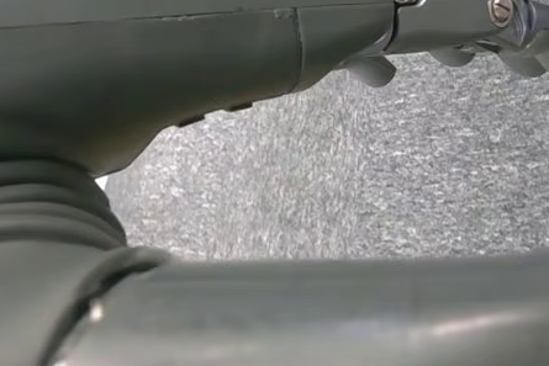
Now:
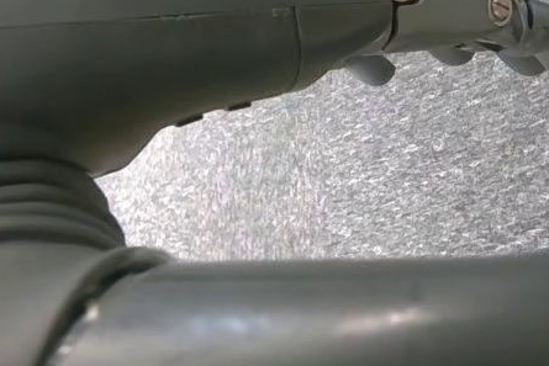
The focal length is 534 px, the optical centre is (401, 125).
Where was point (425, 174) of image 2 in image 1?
[475, 163]
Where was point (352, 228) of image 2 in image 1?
[387, 204]
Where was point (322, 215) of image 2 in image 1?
[358, 182]
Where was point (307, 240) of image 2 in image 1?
[339, 206]
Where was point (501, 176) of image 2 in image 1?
out of view
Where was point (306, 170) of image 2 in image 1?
[348, 132]
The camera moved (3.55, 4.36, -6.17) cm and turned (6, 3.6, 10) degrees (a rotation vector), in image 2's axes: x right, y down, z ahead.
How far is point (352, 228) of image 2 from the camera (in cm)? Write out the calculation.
Same point in image 1: (387, 204)
Lens distortion: small
With the camera's turn undone = (387, 204) rotated by (-6, -3.6, -10) degrees = (372, 267)
Shift in y = 267 - 228 = 39 px
Pixels from centre = 267 - 125 = 142 px
Depth = (focal length * move down - pixels from centre * move ahead) / shift = (534 * 4.36 - 142 * (-6.17)) / 39 = (2328.24 - (-876.14)) / 39 = 3204.38 / 39 = 82.2 cm
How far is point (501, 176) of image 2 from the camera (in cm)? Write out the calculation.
Same point in image 1: out of view, so can't triangulate
Depth by eye ≈ 71.5 cm
